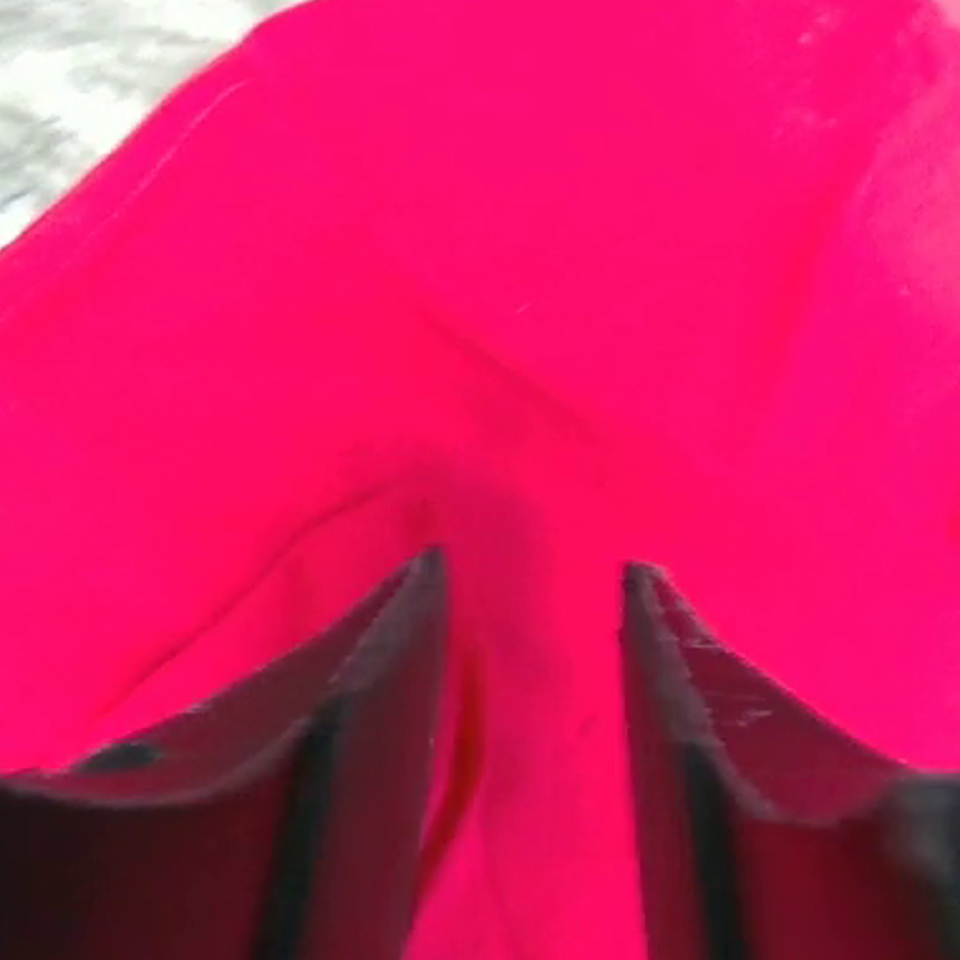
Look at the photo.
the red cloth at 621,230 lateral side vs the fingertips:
Right
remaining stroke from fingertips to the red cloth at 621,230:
4.0 inches
